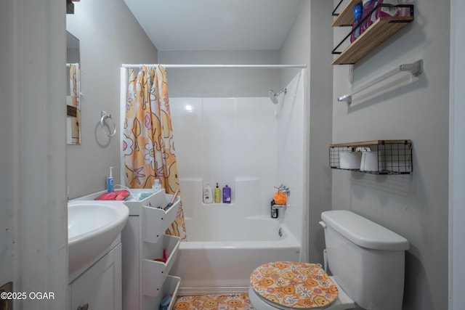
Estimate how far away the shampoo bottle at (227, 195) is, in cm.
229.5
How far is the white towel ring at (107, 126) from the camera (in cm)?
133.1
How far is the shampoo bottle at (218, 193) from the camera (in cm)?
228.3
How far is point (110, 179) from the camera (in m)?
1.320
